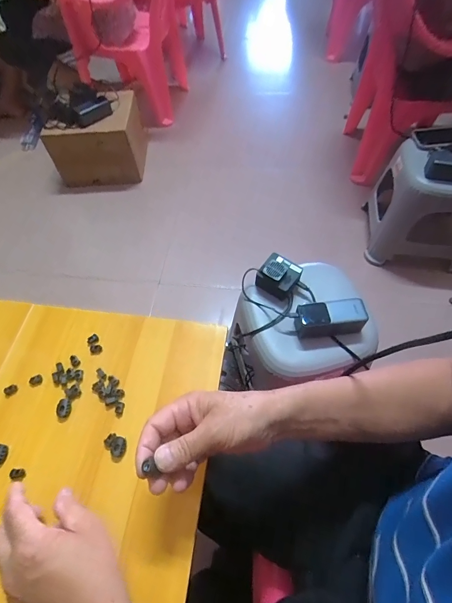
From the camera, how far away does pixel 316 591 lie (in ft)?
1.295

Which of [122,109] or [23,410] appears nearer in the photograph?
[23,410]

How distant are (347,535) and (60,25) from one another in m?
1.786

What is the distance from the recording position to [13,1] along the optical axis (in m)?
1.180

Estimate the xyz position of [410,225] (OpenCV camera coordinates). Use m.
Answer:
(0.533, -0.218, 0.970)

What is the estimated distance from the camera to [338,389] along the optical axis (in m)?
0.343

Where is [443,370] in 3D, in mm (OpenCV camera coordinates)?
(219, 70, 340)

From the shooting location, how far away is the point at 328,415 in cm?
33.7

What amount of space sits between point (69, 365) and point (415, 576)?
439 mm

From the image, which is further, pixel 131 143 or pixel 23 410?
pixel 131 143

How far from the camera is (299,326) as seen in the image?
27.16 inches

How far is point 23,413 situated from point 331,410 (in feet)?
1.238

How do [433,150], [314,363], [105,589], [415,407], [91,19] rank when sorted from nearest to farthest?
[105,589] < [415,407] < [314,363] < [433,150] < [91,19]

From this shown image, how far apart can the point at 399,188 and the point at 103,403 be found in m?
0.918

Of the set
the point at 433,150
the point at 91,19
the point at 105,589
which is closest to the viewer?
the point at 105,589

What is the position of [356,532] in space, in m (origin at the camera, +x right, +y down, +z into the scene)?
(0.157, 0.277, 0.402)

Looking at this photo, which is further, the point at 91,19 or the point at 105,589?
the point at 91,19

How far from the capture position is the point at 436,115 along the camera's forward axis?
1190 mm

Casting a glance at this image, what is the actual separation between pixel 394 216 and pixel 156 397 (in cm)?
86.3

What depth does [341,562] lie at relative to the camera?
0.396 m

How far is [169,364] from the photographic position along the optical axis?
449mm

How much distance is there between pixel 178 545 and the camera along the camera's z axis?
34.7 cm

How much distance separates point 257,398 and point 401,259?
38.20 inches
